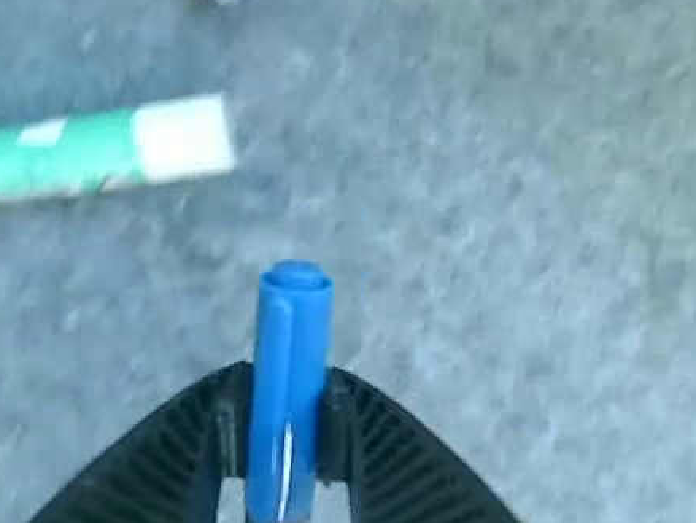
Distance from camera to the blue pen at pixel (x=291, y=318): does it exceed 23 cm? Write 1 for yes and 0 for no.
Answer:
0
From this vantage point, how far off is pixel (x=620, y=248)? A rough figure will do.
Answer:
21 cm
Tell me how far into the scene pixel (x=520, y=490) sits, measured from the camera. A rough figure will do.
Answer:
22 cm
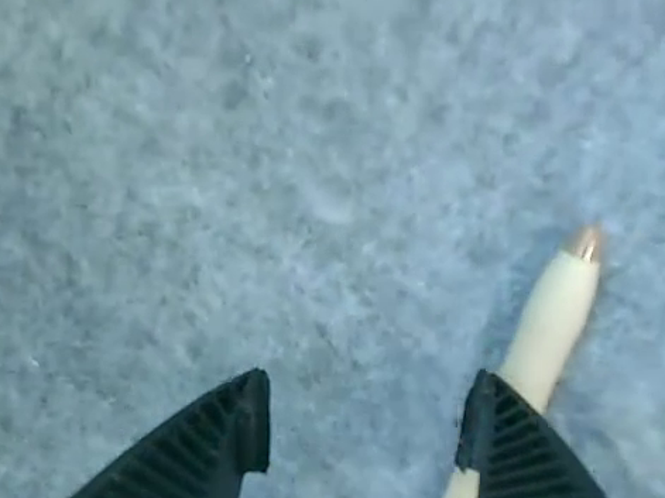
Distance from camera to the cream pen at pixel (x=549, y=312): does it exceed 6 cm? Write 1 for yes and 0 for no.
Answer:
1
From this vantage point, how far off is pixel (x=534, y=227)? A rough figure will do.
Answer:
13 cm
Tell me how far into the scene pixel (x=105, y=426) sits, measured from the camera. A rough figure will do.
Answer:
16 cm
